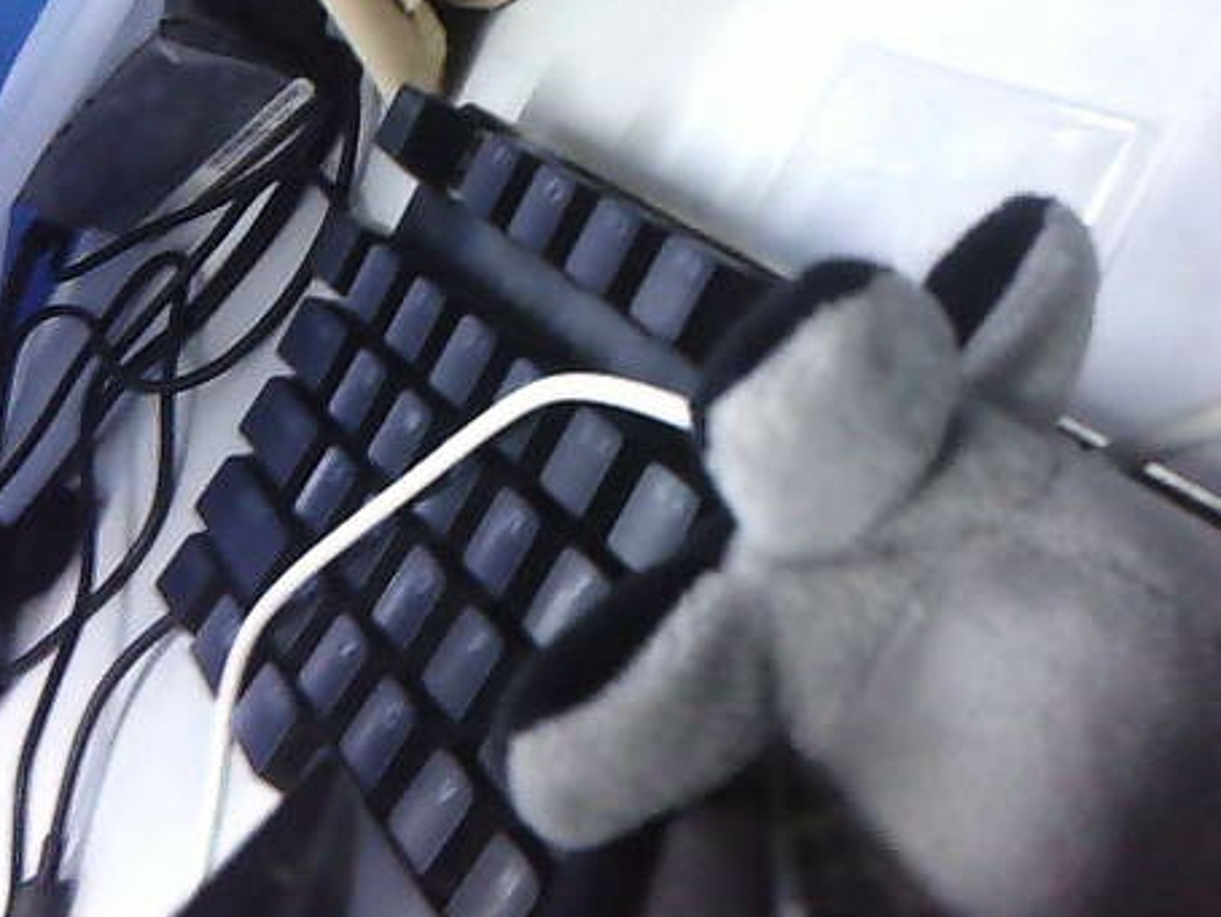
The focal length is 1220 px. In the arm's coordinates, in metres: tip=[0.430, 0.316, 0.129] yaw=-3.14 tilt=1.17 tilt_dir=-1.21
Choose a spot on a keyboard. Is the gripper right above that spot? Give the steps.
Keyboard: at (520, 267)
Spot straight below the gripper: (562, 765)
Error right in the image ≈ -0.077 m
Error up in the image ≈ 0.096 m
Image right, in the arm's axes = (cos(yaw), sin(yaw)) = (cos(-3.14), sin(-3.14)) = (-1.000, -0.002)
Image up, in the arm's axes = (-sin(yaw), cos(yaw)) = (0.002, -1.000)
Move = error right × image right + error up × image up = -0.077 × (-1.000, -0.002) + 0.096 × (0.002, -1.000) = (0.077, -0.096) m
Target = tip + move = (0.430, 0.316) + (0.077, -0.096) = (0.507, 0.220) m
Distance to move = √(0.077² + (-0.096)²) = 0.123 m
Lined up (within 0.02 m)? 0.123 ≥ 0.02, so no
